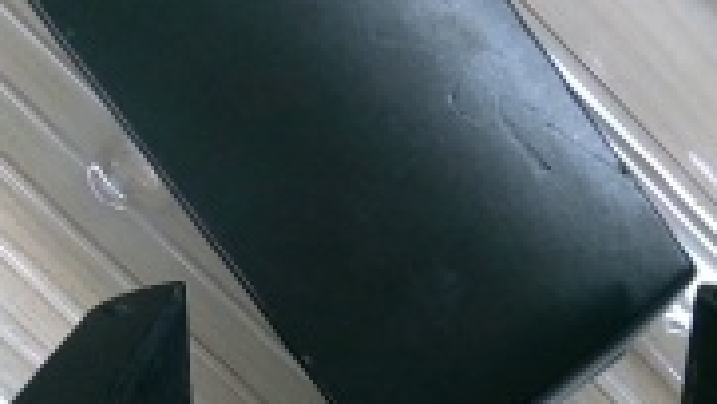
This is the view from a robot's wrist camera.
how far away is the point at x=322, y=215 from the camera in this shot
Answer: 12.3 cm
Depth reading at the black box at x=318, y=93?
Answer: 12.4 cm
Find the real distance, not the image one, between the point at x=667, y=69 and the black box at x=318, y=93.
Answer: 8.6 cm
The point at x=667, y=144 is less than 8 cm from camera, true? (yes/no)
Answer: no
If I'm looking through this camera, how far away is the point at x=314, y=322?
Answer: 12.2 cm
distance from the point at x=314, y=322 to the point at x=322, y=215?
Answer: 1.5 cm
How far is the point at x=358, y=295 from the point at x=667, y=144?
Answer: 8.4 cm
